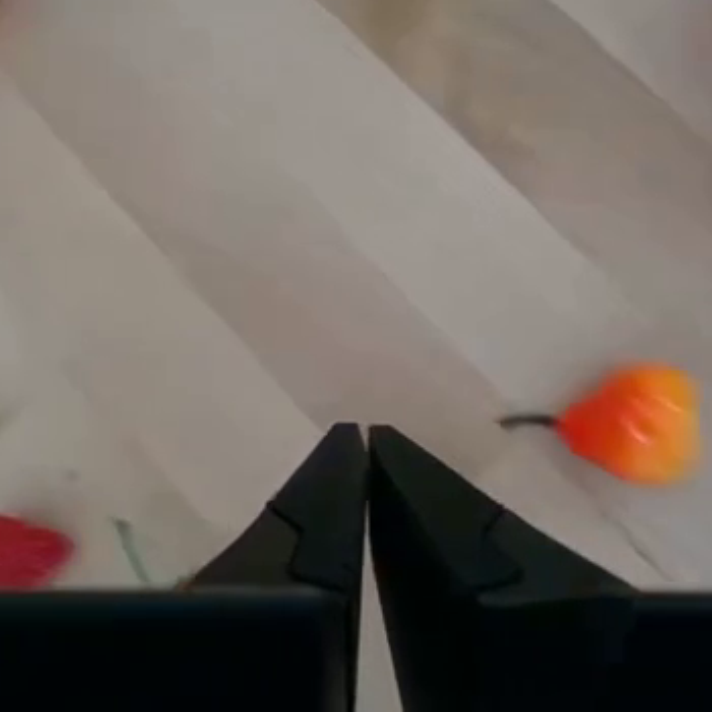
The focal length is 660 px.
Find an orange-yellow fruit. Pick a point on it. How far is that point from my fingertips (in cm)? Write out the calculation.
Where the fingertips would meet: pixel (369, 455), depth ≈ 10.9 cm
Orange-yellow fruit: pixel (627, 428), depth ≈ 16.8 cm
Ahead = object depth - fingertip depth = 16.8 - 10.9 = 5.9 cm
Right of the fingertips ≈ 7.1 cm
Down from the fingertips ≈ 0.3 cm
Distance = √(ahead² + right² + down²) = √(5.9² + 7.1² + 0.3²) = 9.2 cm
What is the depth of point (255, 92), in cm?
21.4
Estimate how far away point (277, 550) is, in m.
0.07
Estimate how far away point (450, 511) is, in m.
0.07
